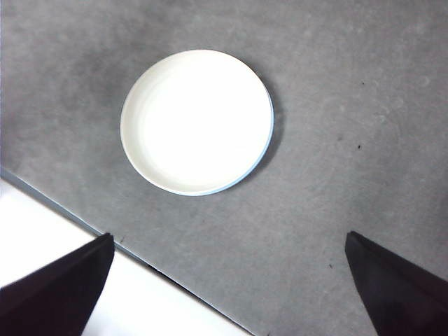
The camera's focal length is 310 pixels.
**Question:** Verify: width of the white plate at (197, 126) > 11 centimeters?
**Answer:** Yes

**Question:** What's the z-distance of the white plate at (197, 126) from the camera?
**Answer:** 0.44 meters

